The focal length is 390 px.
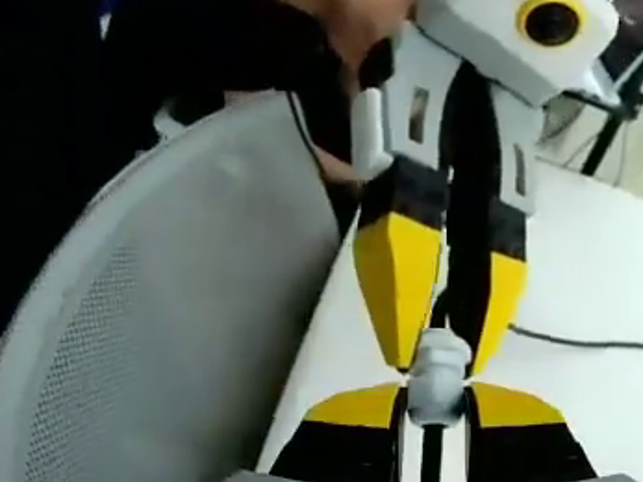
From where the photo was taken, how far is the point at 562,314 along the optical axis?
0.374 metres

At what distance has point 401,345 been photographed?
0.122m

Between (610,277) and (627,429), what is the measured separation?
0.217 meters

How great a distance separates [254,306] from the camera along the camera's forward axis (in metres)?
0.347

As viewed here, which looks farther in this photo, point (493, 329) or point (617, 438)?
point (617, 438)

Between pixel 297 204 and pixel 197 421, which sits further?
pixel 297 204

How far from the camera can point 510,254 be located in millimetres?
138

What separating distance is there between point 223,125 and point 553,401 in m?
0.384

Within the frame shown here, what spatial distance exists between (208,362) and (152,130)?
0.651 m

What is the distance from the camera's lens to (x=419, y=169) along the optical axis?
0.421 feet

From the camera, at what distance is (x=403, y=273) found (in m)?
0.122

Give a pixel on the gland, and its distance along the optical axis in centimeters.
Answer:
(440,377), 11.3 centimeters

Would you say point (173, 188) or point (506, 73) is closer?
point (506, 73)

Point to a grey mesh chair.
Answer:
(143,345)

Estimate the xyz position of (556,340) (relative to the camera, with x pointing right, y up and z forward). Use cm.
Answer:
(24.0, -11.3, 35.1)

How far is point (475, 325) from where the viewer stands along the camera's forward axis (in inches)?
5.33

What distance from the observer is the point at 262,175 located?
0.348m

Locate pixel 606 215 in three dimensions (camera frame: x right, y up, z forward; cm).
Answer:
(43.9, 3.0, 49.3)

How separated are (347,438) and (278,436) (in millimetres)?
237
